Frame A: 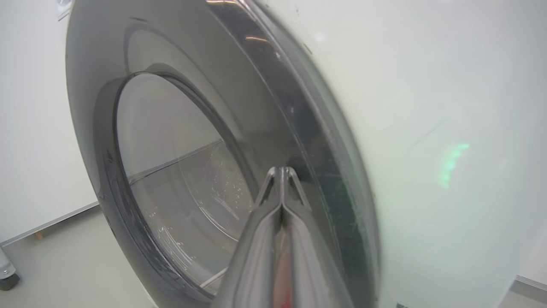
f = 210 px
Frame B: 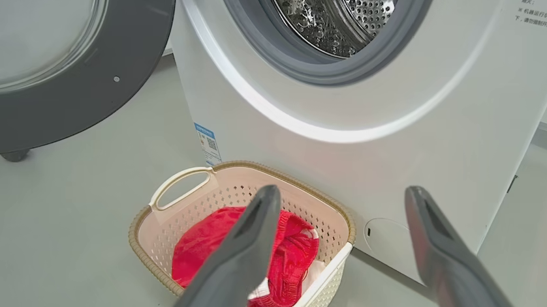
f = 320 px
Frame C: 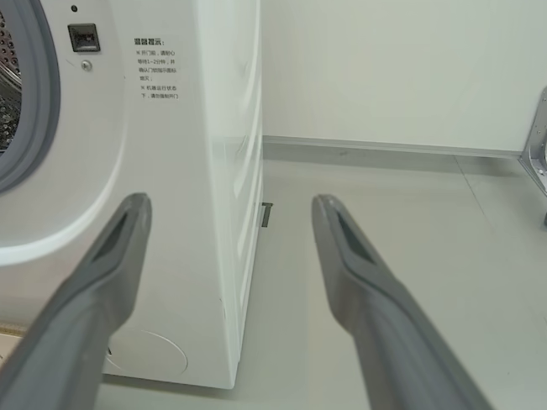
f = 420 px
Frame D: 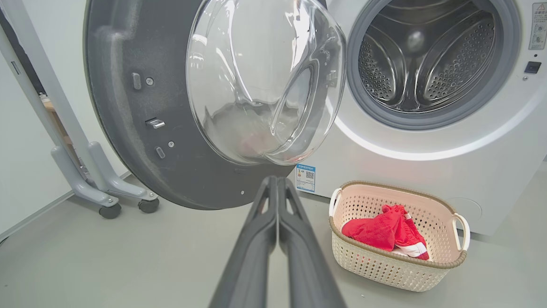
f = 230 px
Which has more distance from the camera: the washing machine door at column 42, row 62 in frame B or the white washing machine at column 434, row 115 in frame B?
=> The washing machine door.
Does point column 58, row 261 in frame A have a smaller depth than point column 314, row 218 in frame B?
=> No.
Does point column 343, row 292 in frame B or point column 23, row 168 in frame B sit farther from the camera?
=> Point column 23, row 168 in frame B.
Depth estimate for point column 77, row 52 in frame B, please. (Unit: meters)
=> 0.435 meters.
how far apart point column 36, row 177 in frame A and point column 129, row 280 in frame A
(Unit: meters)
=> 0.499 meters.
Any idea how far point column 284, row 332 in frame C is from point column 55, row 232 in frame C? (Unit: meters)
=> 0.365 meters.
